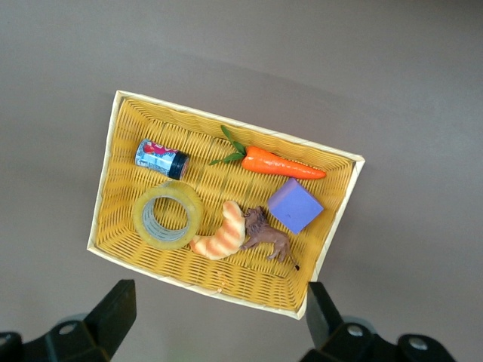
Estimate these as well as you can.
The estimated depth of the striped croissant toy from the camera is 19.9 in.
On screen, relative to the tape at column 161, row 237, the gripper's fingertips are lower.
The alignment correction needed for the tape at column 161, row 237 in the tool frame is 5.0 in left and 3.0 in down.
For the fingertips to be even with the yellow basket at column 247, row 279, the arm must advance 13.6 in.
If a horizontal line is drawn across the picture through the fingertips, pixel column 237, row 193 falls above it.
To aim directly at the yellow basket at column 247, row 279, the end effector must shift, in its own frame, down.
